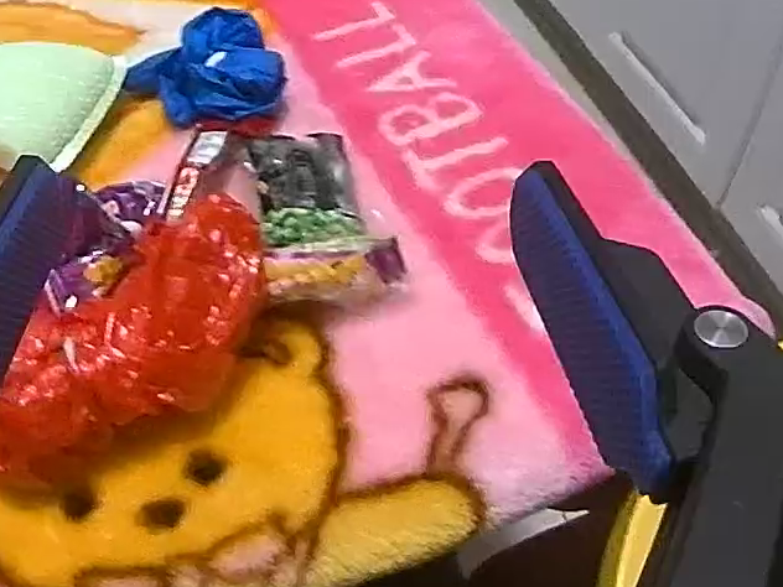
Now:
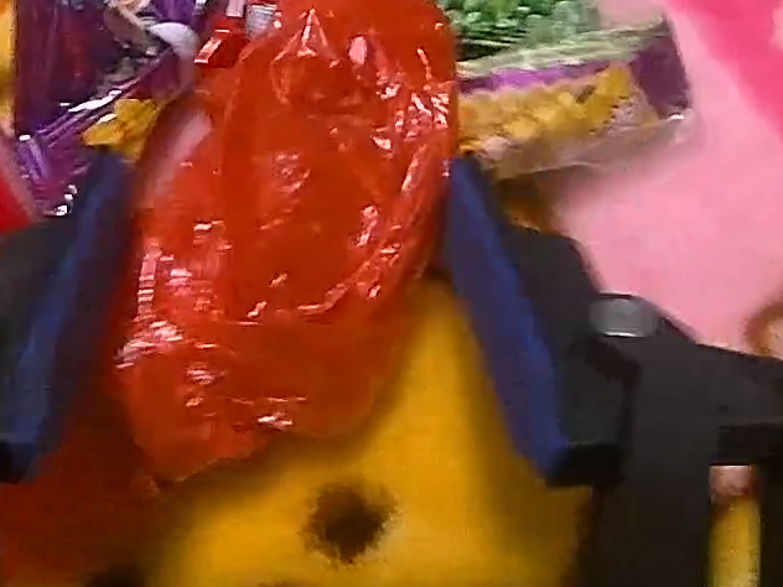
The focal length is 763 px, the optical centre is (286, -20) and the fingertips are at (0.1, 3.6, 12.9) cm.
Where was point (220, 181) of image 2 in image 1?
[147, 288]
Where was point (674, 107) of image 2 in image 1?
[394, 280]
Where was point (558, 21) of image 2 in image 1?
[332, 233]
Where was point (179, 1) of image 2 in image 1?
[134, 211]
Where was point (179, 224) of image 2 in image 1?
[124, 307]
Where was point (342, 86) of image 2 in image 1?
[207, 251]
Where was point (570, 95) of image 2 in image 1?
[328, 265]
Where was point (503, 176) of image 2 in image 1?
[288, 300]
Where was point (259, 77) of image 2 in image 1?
[169, 243]
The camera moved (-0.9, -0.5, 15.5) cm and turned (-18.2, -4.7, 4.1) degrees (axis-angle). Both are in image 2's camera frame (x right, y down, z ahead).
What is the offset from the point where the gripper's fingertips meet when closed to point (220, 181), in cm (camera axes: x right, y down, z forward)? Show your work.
Match in image 1: (147, 288)
Lens distortion: too large to triangulate
Depth by eye ~ 11.0 cm
Right of the camera = (x - centre x) * depth / focal length = (220 - 286) * 11.0 / 763 = -1.0 cm
Down from the camera = (y - centre y) * depth / focal length = (181 - (-20)) * 11.0 / 763 = 2.9 cm
Offset = (right, down, depth) - fingertips = (-1.0, 2.9, 11.0) - (0.1, 3.6, 12.9) = (-1.1, -0.7, -1.9) cm
Would the fingertips close on that exact spot? maybe
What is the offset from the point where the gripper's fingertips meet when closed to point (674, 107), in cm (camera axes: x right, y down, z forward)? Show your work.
Match in image 1: (394, 280)
Lens distortion: too large to triangulate
Depth by eye ~ 14.3 cm
Right of the camera ~ 8.1 cm
Down from the camera ~ 2.7 cm
Offset = (right, down, depth) - fingertips = (8.1, 2.7, 14.3) - (0.1, 3.6, 12.9) = (8.0, -0.9, 1.4) cm
Would the fingertips close on that exact spot? no
